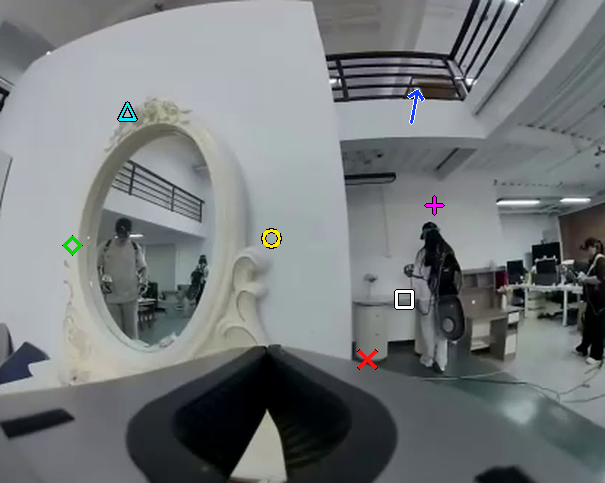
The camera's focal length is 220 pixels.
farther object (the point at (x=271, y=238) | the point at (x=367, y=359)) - the point at (x=367, y=359)
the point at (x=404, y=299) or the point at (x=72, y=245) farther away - the point at (x=404, y=299)
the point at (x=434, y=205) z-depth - 3.2 metres
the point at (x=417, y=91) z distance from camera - 2.3 metres
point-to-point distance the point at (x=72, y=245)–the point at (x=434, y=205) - 3.9 metres
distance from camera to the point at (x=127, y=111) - 0.5 metres
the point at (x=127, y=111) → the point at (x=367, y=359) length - 3.2 metres
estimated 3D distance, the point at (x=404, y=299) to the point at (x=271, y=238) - 3.0 metres
